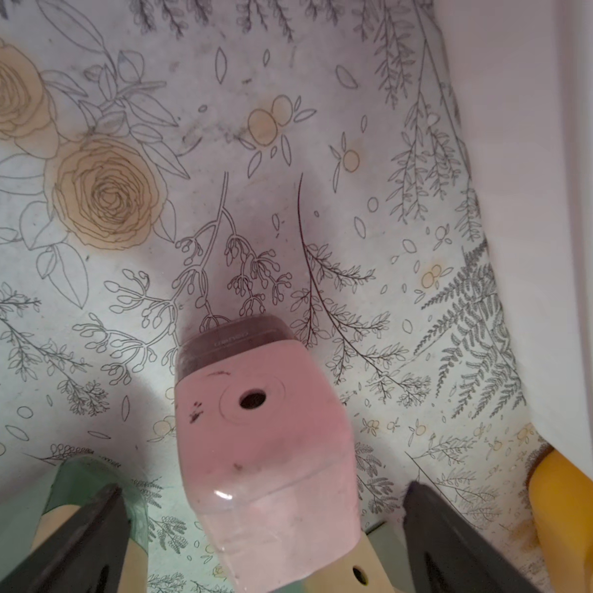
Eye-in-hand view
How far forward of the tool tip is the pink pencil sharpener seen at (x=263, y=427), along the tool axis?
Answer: 1.5 centimeters
